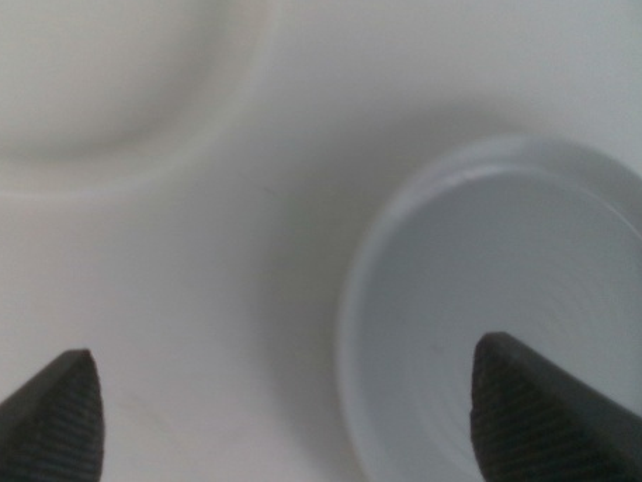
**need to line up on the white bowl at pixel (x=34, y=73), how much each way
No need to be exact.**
Left 9 centimetres, then up 4 centimetres

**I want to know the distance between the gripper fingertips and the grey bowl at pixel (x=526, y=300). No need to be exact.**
19 centimetres

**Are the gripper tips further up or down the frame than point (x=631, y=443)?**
Up

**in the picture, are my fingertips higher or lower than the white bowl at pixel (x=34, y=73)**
Lower

